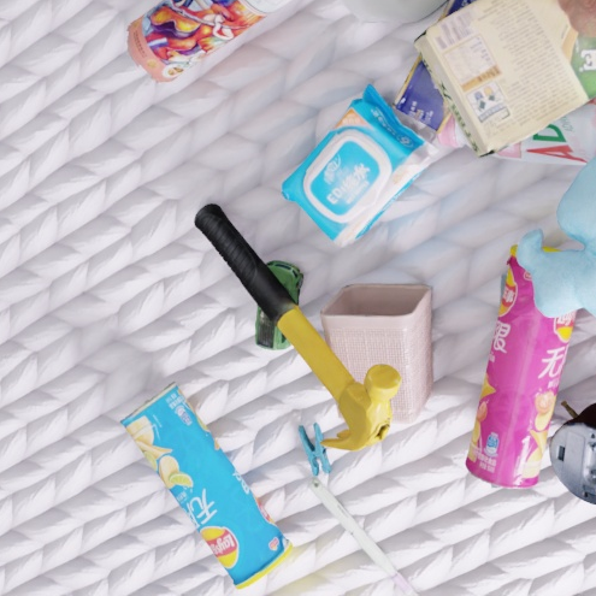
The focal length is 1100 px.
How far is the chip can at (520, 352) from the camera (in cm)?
99.9
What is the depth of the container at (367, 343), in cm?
104.4
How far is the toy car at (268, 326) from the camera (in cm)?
109.8
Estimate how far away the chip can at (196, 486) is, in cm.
113.7
